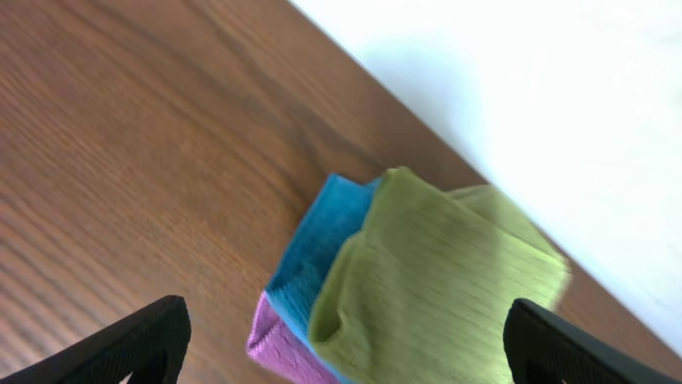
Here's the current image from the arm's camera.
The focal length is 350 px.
vertical offset of the purple cloth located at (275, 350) from the tool axis in the end effector's frame (cm)? 11.4 cm down
Horizontal alignment with the purple cloth requires moving which way, left or right? Left
How far does the hand have to reach forward to get level with the purple cloth (cm)? 8.1 cm
